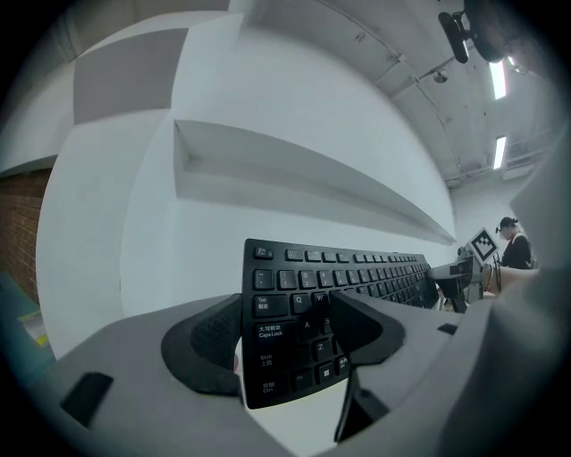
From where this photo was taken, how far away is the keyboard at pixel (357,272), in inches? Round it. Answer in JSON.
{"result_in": 5}

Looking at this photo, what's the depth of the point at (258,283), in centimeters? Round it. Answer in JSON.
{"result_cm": 10}

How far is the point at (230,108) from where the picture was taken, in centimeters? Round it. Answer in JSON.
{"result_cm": 33}

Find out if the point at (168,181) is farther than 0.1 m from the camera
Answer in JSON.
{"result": true}

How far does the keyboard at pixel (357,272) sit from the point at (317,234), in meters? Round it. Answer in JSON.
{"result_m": 0.38}

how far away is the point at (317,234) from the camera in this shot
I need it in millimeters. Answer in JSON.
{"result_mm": 501}

